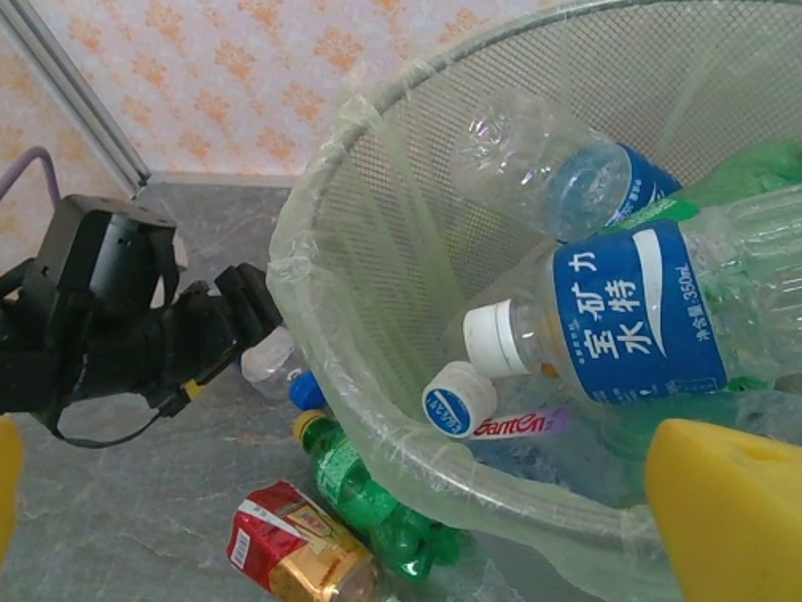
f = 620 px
[request] Suppose a grasp at the current spot misses the small bottle at pixel (x=530, y=163). Seen from the camera, which side of the small bottle at pixel (x=530, y=163) did the empty grasp land on, right or left?
[reply] Left
[request] Would turning the camera right swing it toward or away from the bin at pixel (x=694, y=75)?
[reply] Toward
[request] The bin at pixel (x=694, y=75) should sit in the middle of the final image. Trimming is not allowed, only adding canvas: which side, right or left?
[reply] Right
[request] Calling sorted(objects, key=lambda o: o.y) on pixel coordinates with y pointing down, which is last, the green bottle at pixel (x=411, y=542) or the small bottle at pixel (x=530, y=163)?
[reply] The green bottle
[request] Does a rightward nudge carry the small bottle at pixel (x=530, y=163) toward the centre or away from the centre of the image?
[reply] Away from the centre
